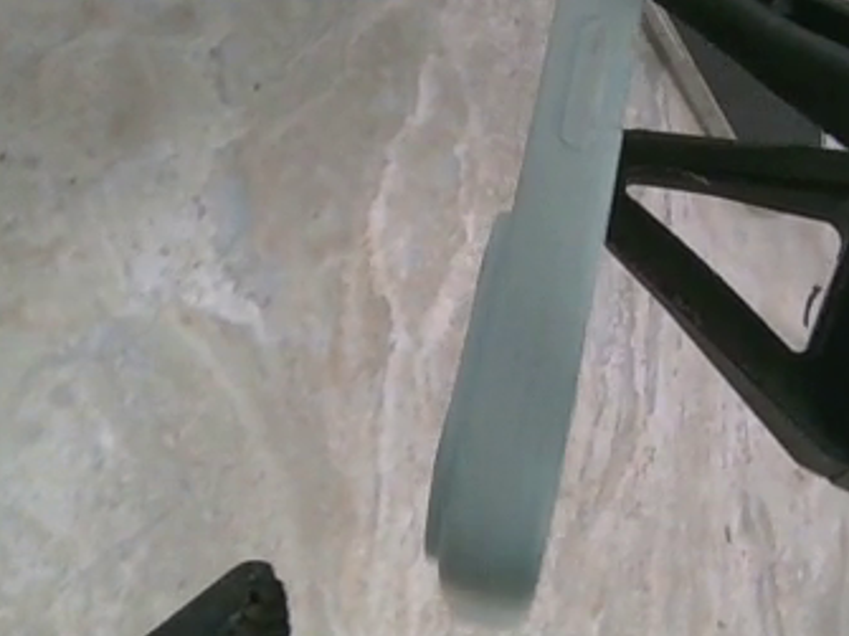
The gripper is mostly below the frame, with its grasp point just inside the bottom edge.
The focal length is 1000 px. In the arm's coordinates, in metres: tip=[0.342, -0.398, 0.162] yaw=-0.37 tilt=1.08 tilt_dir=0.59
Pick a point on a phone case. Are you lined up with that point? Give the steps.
Phone case: pixel (541, 292)
Spot straight below the gripper: (500, 613)
Error right in the picture ≈ 0.001 m
Error up in the picture ≈ 0.035 m
Picture right, in the arm's axes = (cos(yaw), sin(yaw)) = (cos(-0.37), sin(-0.37)) = (0.932, -0.362)
Picture up, in the arm's axes = (-sin(yaw), cos(yaw)) = (0.362, 0.932)
Move = error right × picture right + error up × picture up = 0.001 × (0.932, -0.362) + 0.035 × (0.362, 0.932) = (0.014, 0.032) m
New position = tip + move = (0.342, -0.398) + (0.014, 0.032) = (0.356, -0.366) m
Length of the move = √(0.014² + 0.032²) = 0.035 m
Lined up (within 0.02 m)? 0.035 ≥ 0.02, so no
